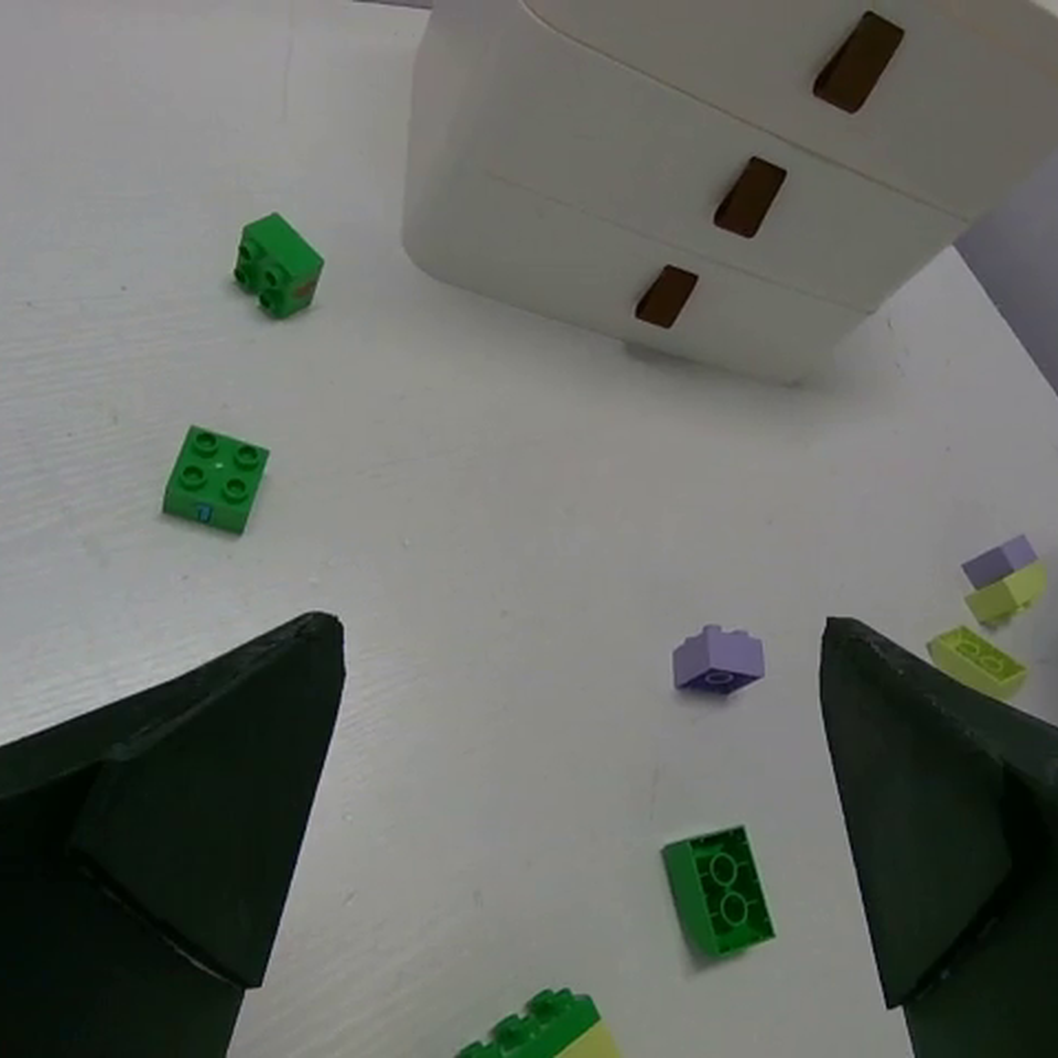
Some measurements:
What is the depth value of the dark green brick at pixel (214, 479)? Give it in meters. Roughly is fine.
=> 0.34 m.
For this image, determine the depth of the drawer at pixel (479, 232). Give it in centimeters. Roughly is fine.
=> 44 cm.
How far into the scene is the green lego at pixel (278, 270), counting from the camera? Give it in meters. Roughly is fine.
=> 0.38 m.
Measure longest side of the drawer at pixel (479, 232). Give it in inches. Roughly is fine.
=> 10 in.
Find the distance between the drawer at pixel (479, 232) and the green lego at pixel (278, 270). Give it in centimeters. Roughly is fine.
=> 10 cm.
